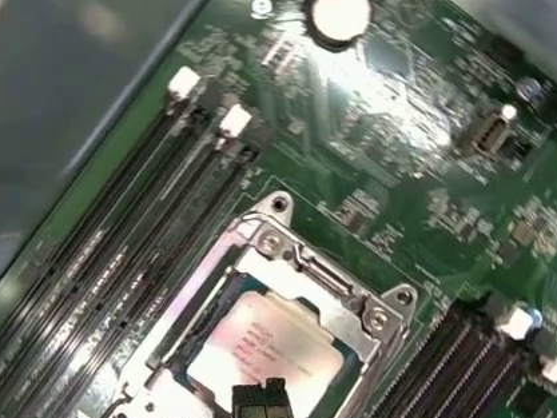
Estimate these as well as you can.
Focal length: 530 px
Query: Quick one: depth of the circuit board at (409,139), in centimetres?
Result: Around 19 centimetres
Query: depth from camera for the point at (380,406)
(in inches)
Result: Around 8 inches
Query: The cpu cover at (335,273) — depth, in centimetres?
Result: Around 19 centimetres
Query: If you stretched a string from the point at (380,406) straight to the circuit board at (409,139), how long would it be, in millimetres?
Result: Around 95 millimetres
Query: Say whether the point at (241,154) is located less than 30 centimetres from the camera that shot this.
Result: Yes
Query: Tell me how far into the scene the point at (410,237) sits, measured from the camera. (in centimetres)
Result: Around 19 centimetres
